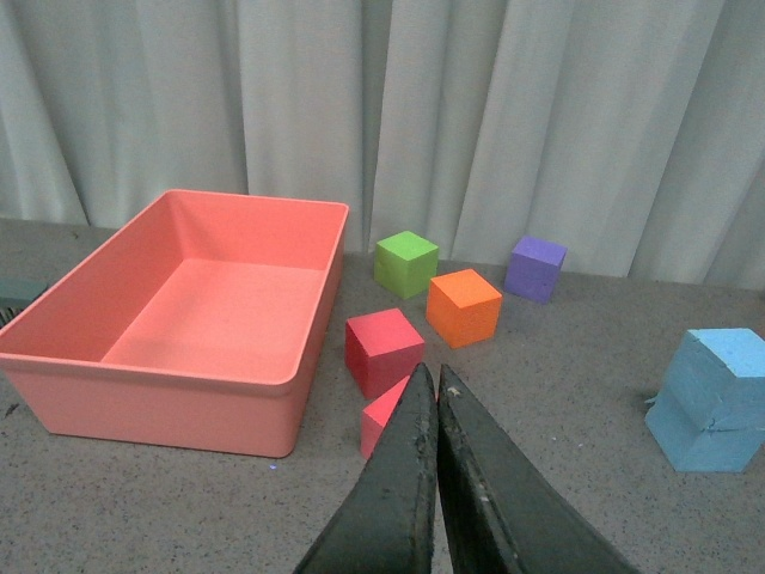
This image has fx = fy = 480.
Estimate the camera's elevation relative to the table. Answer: The camera is at 35cm.
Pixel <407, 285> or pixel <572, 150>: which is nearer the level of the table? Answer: Pixel <407, 285> is lower.
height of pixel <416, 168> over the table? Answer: Its height is 14cm.
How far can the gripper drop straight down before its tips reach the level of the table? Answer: The tips are 28cm up.
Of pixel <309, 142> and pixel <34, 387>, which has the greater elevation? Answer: Pixel <309, 142> is higher.
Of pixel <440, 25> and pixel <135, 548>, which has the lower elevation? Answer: It's pixel <135, 548>.
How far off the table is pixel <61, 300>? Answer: Its height is 9cm.
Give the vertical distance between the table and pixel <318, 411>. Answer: Its height is 0cm.
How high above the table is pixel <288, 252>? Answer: It's 3cm up.
